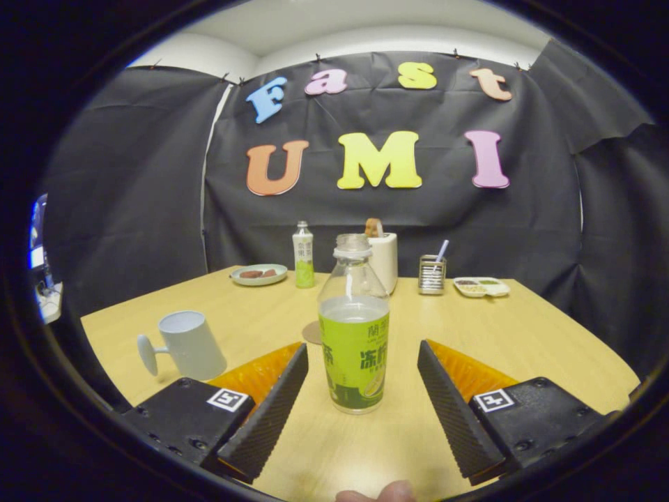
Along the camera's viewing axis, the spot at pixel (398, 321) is 43 cm out.
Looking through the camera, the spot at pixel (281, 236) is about 94 cm away.
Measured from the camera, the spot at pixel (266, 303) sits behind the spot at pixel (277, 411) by 46 cm.
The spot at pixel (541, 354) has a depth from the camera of 19 cm.
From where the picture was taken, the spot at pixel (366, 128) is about 80 cm away.
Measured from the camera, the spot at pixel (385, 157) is 79 cm away.
